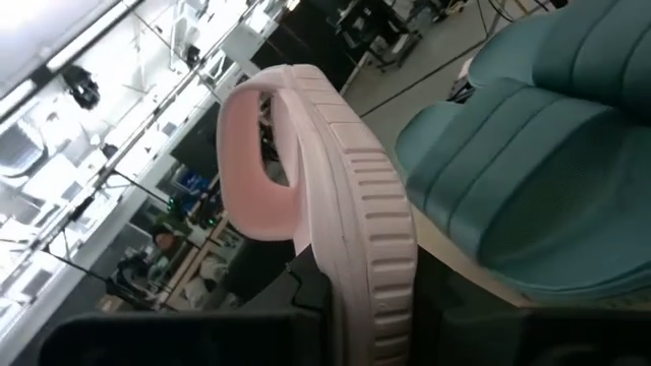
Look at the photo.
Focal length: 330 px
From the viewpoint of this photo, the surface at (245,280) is 2.566 metres away.
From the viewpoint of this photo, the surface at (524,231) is 0.154 metres away.
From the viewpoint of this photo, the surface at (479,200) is 0.173 metres away.
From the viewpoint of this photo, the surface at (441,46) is 3.468 metres away.
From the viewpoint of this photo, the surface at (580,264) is 0.131 metres away.
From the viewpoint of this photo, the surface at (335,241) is 0.075 metres away.
